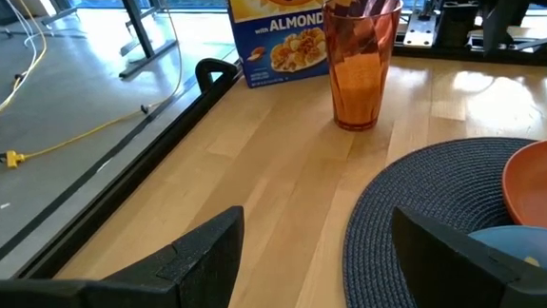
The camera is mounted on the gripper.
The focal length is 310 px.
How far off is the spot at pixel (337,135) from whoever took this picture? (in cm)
42.0

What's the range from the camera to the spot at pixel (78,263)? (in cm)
31.8

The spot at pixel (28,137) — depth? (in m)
2.180

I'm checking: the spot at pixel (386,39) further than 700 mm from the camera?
no

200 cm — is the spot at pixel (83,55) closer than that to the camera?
no

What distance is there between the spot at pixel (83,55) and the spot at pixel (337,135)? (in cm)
355.6

